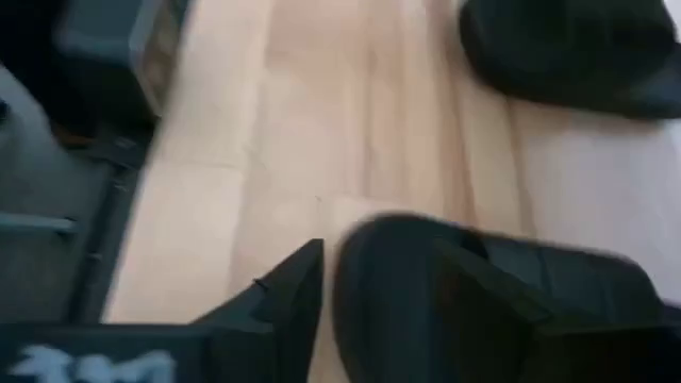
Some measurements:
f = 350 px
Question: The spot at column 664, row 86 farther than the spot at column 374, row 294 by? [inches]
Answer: 5.1 in.

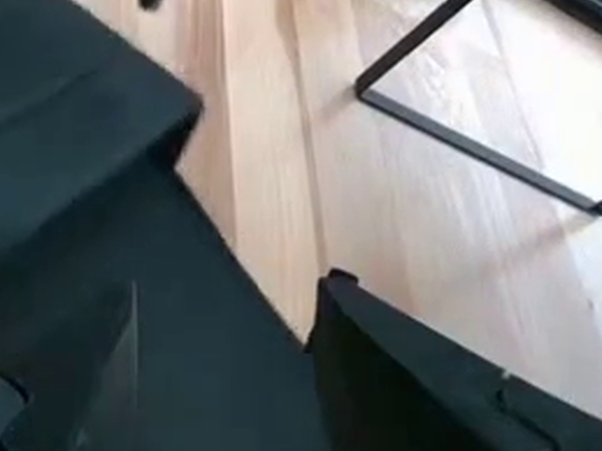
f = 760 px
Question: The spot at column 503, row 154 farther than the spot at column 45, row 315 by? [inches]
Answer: 10.5 in.

